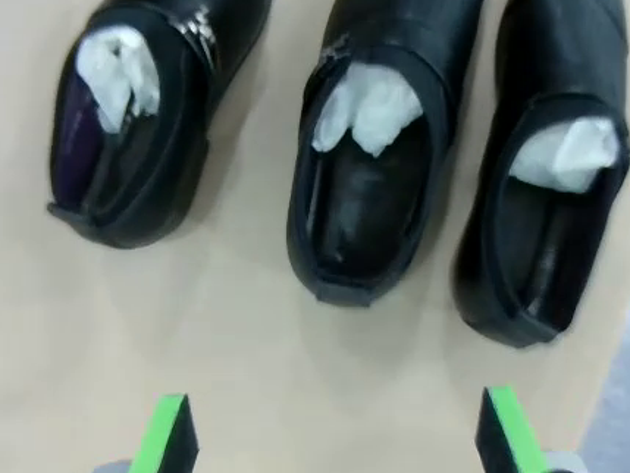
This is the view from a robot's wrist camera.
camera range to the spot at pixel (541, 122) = 23cm
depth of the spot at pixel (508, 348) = 33cm
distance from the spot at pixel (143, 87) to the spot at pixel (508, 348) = 27cm
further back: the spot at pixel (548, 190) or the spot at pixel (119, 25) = the spot at pixel (548, 190)
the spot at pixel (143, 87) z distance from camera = 27cm
